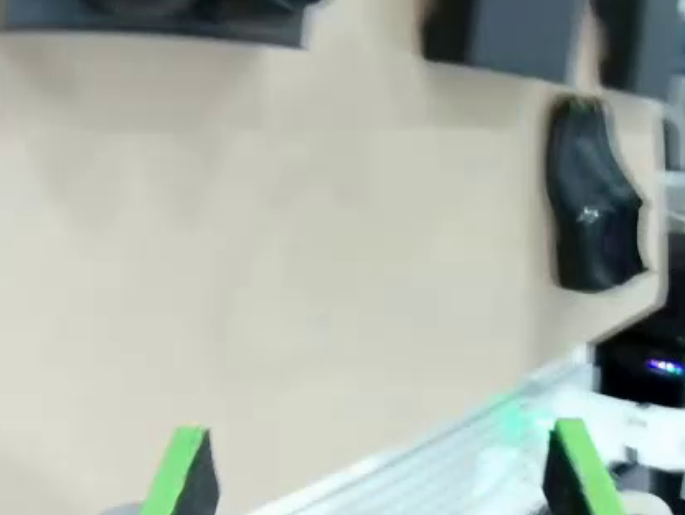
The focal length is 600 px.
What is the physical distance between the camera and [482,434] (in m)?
0.929

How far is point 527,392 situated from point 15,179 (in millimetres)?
904

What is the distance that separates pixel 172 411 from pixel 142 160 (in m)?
0.184

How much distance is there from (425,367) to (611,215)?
13.08 inches

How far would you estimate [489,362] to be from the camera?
0.690 metres

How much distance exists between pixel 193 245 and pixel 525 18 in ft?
1.356

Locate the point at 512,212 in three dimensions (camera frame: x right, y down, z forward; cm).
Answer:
(20.5, -5.6, 70.6)

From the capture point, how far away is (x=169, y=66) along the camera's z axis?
41.1 centimetres

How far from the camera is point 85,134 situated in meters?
0.375

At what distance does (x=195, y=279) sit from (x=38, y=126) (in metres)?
0.160

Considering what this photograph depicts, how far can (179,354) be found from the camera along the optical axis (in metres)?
0.429

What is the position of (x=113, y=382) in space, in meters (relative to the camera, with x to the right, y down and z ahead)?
(-0.162, 0.086, 0.395)

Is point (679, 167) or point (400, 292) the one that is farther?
point (679, 167)

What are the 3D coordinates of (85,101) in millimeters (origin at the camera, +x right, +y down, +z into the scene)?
(-175, -105, 372)

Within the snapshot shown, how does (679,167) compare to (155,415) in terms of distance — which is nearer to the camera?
(155,415)

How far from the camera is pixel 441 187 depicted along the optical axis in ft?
2.024

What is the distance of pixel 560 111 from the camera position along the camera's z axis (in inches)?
29.35

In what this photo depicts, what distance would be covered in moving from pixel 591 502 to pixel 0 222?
0.362m

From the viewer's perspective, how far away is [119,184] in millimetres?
393

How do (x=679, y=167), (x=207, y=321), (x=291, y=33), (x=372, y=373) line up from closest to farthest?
(x=291, y=33)
(x=207, y=321)
(x=372, y=373)
(x=679, y=167)

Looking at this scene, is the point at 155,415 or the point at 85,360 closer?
the point at 85,360

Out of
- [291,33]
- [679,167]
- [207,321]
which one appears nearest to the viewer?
[291,33]

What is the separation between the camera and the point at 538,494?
1063mm
